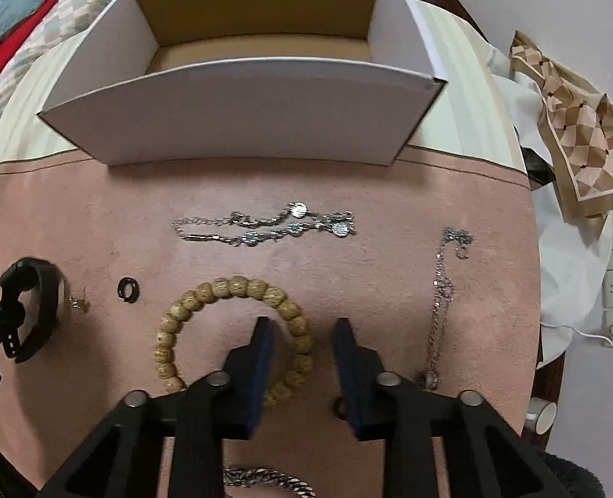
From the look of it, the point at (x=482, y=293) is 0.132 m from the camera.
The distance from the camera to the point at (x=191, y=148) comes out to 0.131 m.
Between the point at (x=228, y=281) and the point at (x=475, y=83), the one that comes first in depth is the point at (x=228, y=281).
From where the picture was taken, the point at (x=326, y=276) is about 0.132 m away.
In the real scene, the point at (x=475, y=83) and the point at (x=314, y=139) are separated by 0.159 m, point to point.
The distance between the lens and the point at (x=314, y=139) is 0.124 m.
